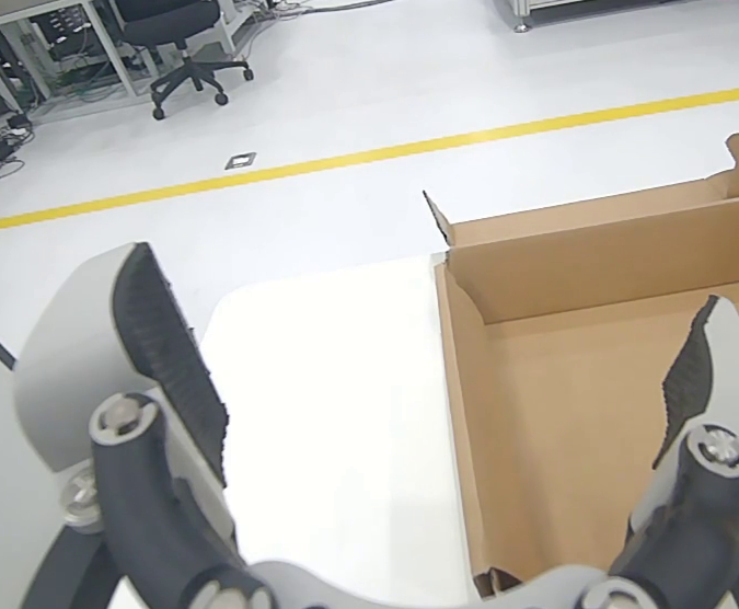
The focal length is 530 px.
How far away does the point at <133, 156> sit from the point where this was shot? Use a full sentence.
Along the camera's viewing axis, the point at <133, 156> is 2674 millimeters out.

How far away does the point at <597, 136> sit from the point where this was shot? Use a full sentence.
Along the camera's viewing axis, the point at <597, 136> is 1863 millimeters out.

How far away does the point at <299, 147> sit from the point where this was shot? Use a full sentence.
Along the camera's viewing axis, the point at <299, 147> is 2339 millimeters out.

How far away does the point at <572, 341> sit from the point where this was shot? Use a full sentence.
Along the camera's viewing axis, the point at <572, 341> is 372 millimeters out.

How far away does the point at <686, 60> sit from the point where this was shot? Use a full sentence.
Along the camera's viewing axis, the point at <686, 60> is 2118 millimeters out.

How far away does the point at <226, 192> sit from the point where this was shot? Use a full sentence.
Along the camera's viewing axis, the point at <226, 192> is 2183 millimeters out.

